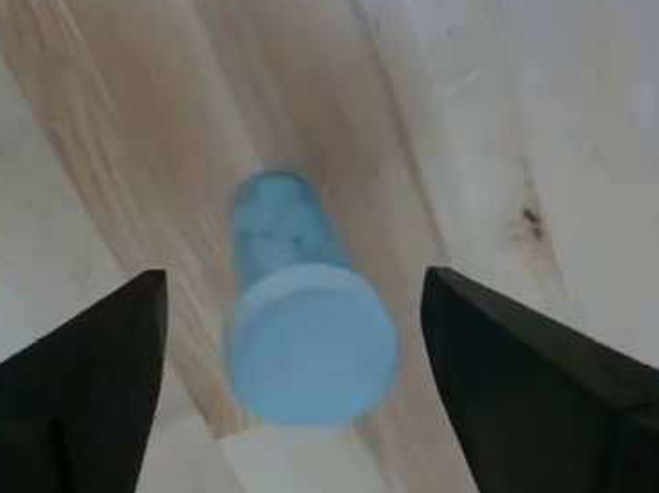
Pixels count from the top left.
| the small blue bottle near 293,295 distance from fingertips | 2.8 centimetres |
